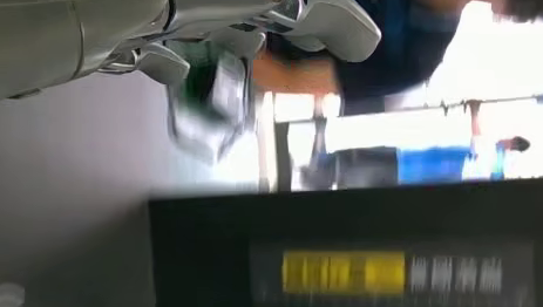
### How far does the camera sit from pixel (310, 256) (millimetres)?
About 404 mm from the camera.

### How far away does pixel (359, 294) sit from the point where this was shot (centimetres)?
The camera is 39.0 cm from pixel (359, 294).

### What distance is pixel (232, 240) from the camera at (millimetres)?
Roughly 427 mm.

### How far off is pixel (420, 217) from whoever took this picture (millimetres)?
377 mm or so.

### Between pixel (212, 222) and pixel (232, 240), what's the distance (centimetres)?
It's about 2.4 cm.

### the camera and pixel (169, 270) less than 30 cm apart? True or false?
False

